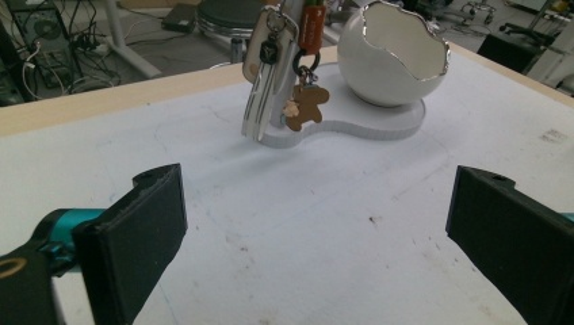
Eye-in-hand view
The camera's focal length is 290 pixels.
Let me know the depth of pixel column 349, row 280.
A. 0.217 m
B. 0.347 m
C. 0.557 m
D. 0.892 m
A

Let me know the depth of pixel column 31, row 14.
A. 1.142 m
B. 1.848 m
A

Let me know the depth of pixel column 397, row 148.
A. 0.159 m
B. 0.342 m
B

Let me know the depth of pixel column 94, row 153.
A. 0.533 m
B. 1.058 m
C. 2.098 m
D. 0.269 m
D

